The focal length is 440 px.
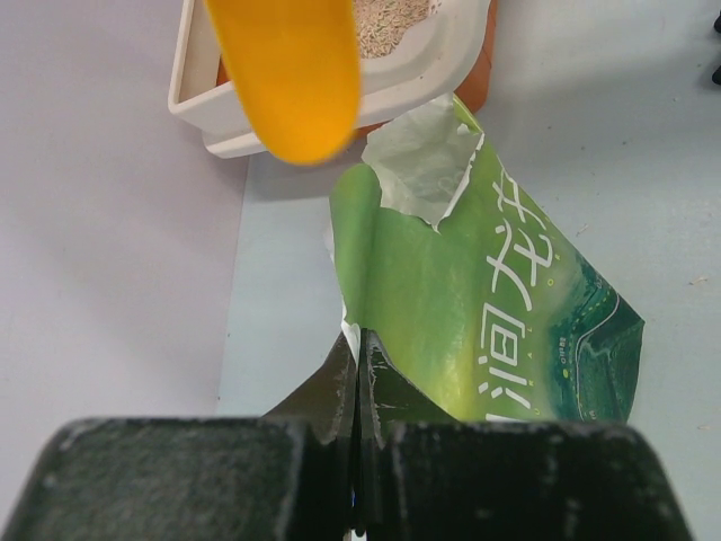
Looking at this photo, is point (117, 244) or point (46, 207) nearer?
point (46, 207)

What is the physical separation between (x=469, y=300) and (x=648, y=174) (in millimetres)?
241

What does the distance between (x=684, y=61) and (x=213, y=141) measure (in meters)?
0.485

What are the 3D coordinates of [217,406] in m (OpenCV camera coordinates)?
(-0.217, 0.196, 0.650)

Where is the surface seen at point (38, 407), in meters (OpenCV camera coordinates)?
(-0.359, 0.147, 0.480)

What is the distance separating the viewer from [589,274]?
26.2 cm

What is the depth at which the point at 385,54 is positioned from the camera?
36.3cm

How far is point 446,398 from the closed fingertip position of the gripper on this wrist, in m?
0.059

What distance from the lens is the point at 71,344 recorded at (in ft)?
1.649

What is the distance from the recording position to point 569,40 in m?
0.394

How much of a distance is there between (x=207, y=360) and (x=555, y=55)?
572 millimetres

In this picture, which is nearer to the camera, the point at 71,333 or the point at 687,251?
the point at 687,251

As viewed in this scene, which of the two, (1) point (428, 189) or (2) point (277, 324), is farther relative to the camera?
(2) point (277, 324)

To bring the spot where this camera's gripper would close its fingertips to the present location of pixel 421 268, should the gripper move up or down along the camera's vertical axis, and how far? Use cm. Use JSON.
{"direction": "up", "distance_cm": 2.0}

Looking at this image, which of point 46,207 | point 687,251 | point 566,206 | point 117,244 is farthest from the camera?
point 117,244

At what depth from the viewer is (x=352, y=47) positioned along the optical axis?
0.658 ft

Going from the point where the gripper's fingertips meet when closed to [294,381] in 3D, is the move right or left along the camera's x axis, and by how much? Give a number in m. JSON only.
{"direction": "left", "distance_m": 0.087}

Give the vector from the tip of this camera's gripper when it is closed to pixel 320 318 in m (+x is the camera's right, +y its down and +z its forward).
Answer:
(-0.052, 0.037, 0.396)

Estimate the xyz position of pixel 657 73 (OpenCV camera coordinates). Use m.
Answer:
(0.232, -0.159, 0.345)

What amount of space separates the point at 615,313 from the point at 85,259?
0.542 meters

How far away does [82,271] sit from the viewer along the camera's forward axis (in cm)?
50.9

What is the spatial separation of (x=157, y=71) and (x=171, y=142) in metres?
0.090

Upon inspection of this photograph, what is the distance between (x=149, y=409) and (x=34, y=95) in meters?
0.392

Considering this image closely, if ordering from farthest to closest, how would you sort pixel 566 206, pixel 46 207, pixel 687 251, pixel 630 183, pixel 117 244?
pixel 117 244 → pixel 46 207 → pixel 566 206 → pixel 630 183 → pixel 687 251

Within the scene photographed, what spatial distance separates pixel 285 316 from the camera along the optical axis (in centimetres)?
58.6

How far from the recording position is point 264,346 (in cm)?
60.5

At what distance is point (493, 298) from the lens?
0.693 feet
